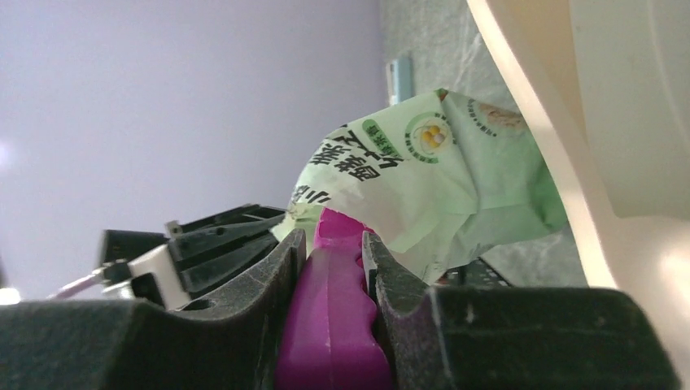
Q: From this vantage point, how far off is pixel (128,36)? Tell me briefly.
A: The camera is separated from pixel (128,36) by 27.0 inches.
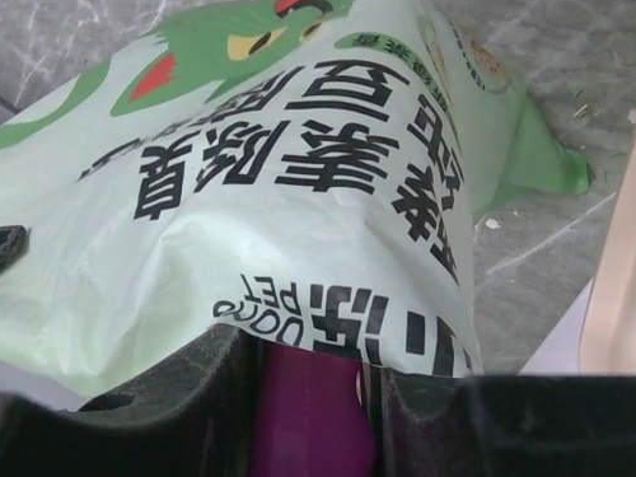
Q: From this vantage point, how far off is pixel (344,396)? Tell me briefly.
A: The camera is separated from pixel (344,396) by 3.8 inches.
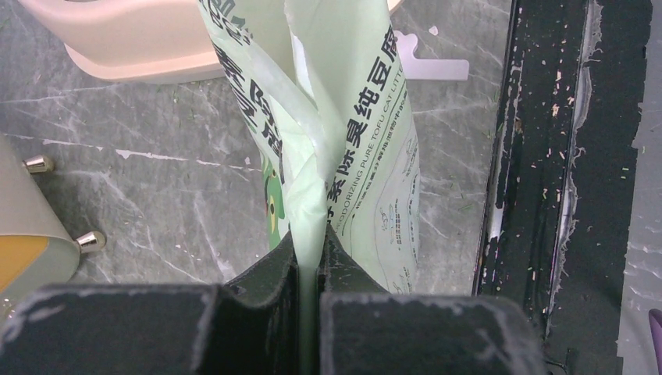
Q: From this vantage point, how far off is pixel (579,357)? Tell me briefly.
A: The camera is separated from pixel (579,357) by 11.9 inches.
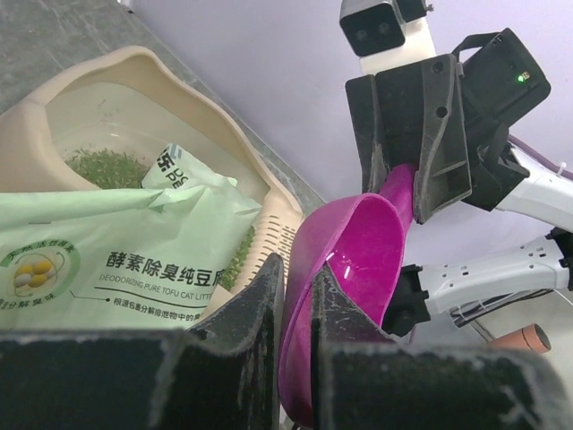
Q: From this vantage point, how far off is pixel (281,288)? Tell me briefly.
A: The camera is separated from pixel (281,288) by 4.5 inches.
